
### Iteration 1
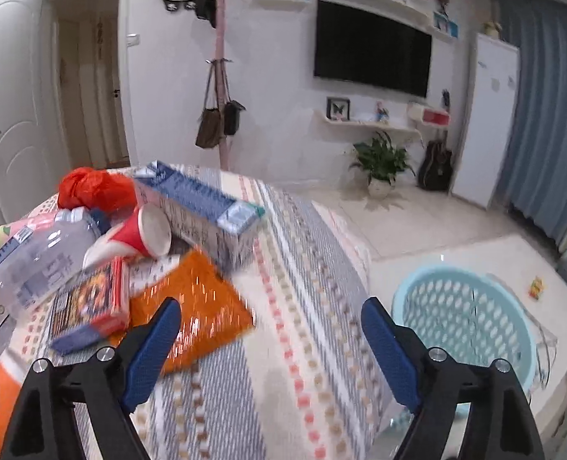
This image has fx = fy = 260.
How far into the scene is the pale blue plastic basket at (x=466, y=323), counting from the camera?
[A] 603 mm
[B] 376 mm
B

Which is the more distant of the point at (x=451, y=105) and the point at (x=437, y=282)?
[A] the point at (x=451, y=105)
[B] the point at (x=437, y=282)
A


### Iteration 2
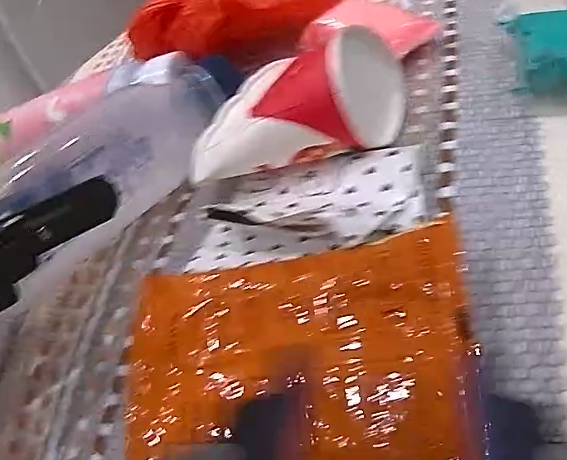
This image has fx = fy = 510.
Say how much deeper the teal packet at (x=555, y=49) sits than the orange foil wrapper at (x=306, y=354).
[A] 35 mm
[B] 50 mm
A

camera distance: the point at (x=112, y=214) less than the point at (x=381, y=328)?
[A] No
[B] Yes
A

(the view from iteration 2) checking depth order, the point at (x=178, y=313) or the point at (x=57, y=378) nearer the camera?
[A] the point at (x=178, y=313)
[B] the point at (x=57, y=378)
A


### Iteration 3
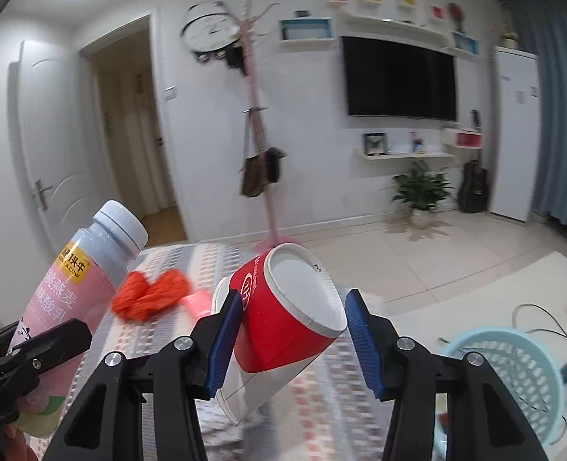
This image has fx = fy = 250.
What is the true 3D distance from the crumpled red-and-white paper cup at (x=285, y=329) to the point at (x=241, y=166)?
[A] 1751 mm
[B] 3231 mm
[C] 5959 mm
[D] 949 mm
A

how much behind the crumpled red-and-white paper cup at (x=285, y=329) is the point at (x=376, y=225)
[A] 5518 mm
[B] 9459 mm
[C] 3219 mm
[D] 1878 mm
D

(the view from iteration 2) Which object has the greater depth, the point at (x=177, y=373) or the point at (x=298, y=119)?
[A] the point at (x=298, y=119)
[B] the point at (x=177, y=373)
A

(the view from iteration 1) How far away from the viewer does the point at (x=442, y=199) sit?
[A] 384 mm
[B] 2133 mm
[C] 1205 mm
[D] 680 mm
B

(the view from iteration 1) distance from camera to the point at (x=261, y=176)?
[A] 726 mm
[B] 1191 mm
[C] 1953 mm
C

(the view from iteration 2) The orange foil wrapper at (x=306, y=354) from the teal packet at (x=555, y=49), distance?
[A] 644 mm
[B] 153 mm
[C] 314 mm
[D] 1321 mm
B

